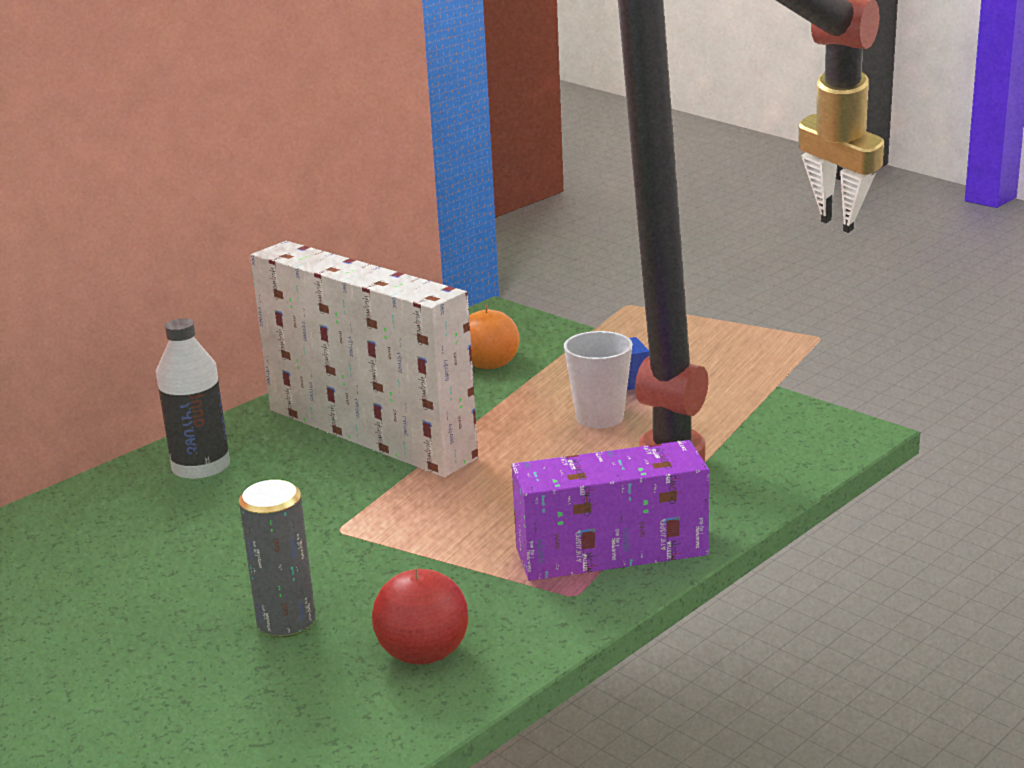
**what depth is the bottle near (191,404) at
Round it. Reply in plain English.**
As far as I can tell, the bottle near (191,404) is 1.6 m from the camera.

**So how far away from us is the cup near (598,376) in this picture? Round it. Reply in plain English.**
The depth of the cup near (598,376) is 1.6 m.

**Looking at this photo, would you say the surface at (867,5) is nearer to the camera than the box near (611,509)?**
nope

**For this image, is the surface at (952,78) less than 7.7 m away from the camera?**
yep

**Compared with the surface at (656,391), is the surface at (1019,243) closer to the camera?**
nope

**How much distance separates the camera from the surface at (59,476)? Round it. Reply in plain English.**
From the viewpoint of this photo, the surface at (59,476) is 1.8 m away.

